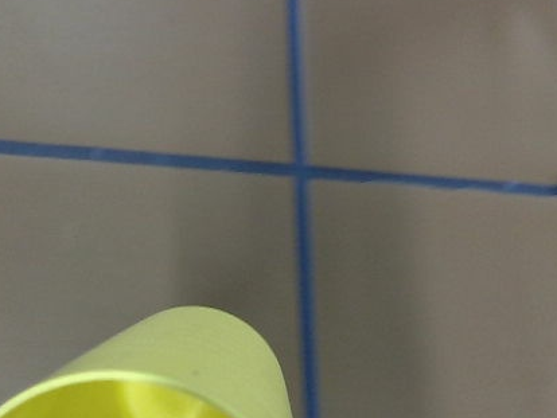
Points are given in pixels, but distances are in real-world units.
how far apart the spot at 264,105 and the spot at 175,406 approximately 0.275 metres
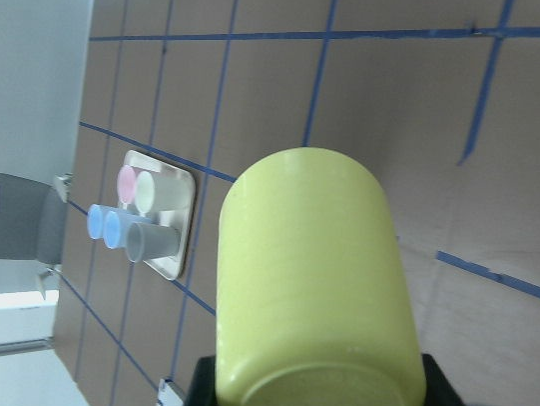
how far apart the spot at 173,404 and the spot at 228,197 approximately 0.837 metres
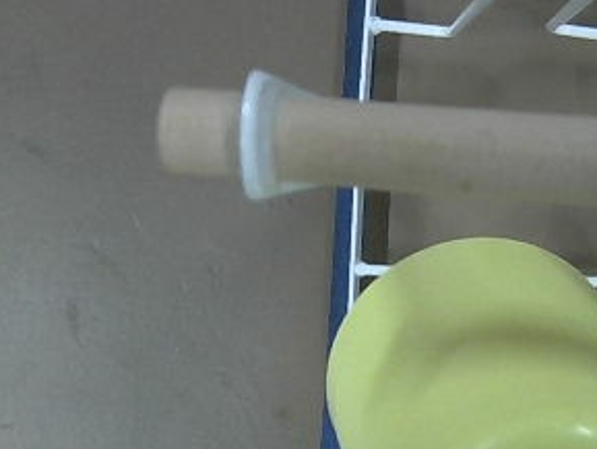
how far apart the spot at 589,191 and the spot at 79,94 approximately 0.234 metres
